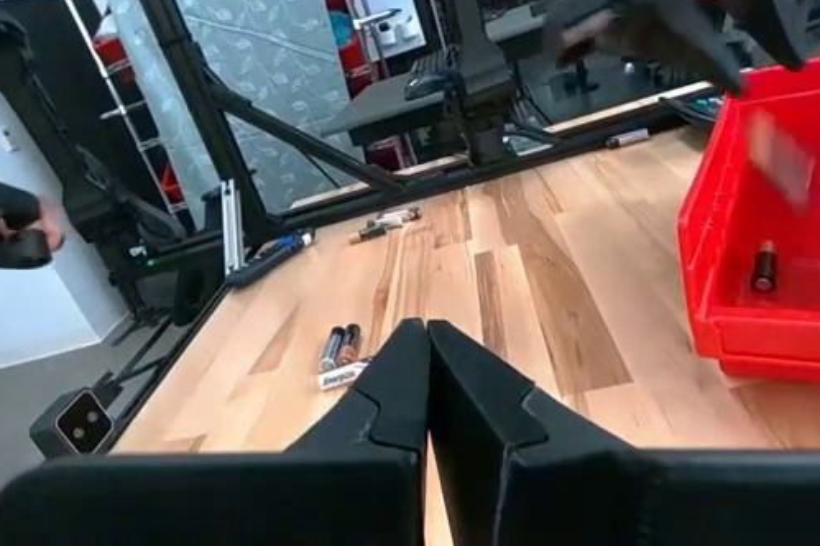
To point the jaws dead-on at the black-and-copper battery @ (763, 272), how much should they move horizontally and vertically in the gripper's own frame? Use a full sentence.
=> The alignment correction needed for the black-and-copper battery @ (763, 272) in the gripper's own frame is 24.5 centimeters right and 8.4 centimeters down.
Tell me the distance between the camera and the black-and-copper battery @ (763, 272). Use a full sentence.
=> From the lens, the black-and-copper battery @ (763, 272) is about 35.6 centimeters away.
